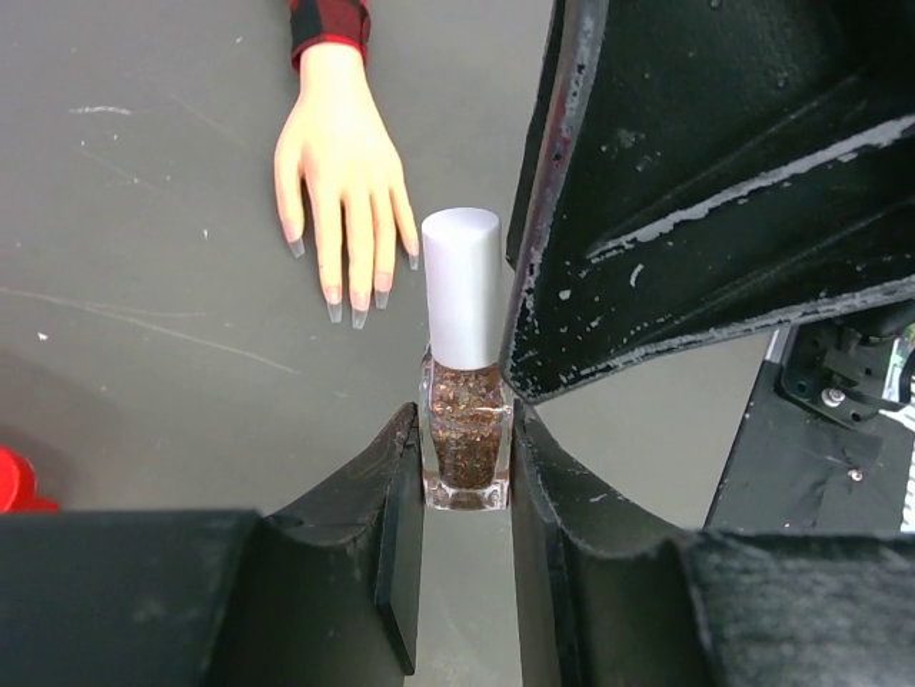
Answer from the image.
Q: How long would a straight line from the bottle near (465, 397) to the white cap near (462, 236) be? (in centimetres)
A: Somewhere around 3.4 centimetres.
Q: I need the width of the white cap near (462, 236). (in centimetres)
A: About 1.4 centimetres.
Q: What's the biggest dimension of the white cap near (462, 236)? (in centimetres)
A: I make the white cap near (462, 236) about 3.2 centimetres.
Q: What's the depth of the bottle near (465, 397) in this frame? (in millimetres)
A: Roughly 115 millimetres.
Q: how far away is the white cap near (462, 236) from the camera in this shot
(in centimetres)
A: It's roughly 10.0 centimetres from the lens.
